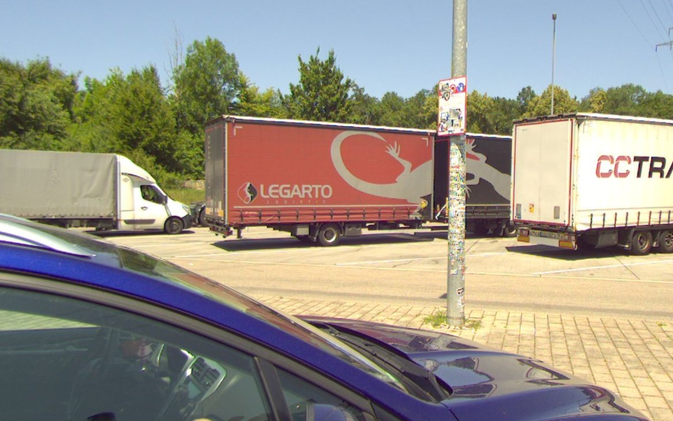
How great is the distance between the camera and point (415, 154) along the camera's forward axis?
20629 mm

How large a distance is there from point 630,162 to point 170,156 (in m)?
31.1

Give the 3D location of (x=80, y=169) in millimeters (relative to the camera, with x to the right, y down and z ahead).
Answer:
(-9665, -1513, 22504)

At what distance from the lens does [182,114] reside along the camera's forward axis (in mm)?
46722

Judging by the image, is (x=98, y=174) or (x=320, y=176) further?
(x=98, y=174)

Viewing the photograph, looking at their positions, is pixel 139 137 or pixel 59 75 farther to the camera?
pixel 59 75

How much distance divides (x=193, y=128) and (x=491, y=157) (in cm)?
2591

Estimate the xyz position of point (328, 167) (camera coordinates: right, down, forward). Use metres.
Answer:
(-0.23, -1.38, 19.12)

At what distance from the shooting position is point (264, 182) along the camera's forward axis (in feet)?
59.6

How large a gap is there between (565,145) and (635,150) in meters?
2.90

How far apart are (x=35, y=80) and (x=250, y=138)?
113 ft

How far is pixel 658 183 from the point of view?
1702 cm

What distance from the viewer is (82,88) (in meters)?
48.5

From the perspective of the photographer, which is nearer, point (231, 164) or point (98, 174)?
point (231, 164)

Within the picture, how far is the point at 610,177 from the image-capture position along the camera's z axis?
1606 centimetres

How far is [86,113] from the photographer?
44589 millimetres

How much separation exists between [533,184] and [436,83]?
11128 mm

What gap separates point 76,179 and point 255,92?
2279 cm

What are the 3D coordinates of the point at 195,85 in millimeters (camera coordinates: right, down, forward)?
(-9863, -8508, 41119)

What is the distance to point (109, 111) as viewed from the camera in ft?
127

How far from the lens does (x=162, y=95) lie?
149 feet

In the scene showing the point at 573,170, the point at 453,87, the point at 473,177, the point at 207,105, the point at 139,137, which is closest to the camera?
the point at 453,87

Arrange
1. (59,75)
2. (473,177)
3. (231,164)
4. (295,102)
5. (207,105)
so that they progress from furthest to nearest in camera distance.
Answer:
(59,75) → (295,102) → (207,105) → (473,177) → (231,164)
